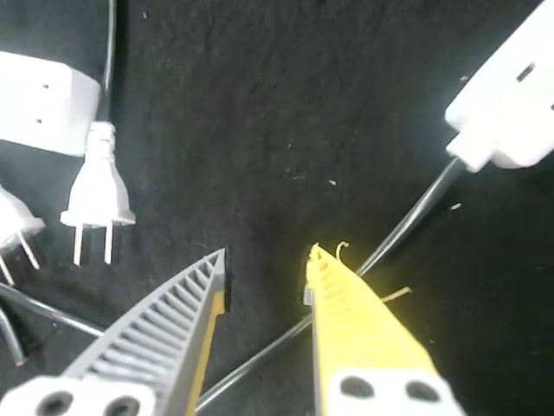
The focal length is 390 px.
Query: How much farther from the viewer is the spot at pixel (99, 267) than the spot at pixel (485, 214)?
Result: 2.7 centimetres.
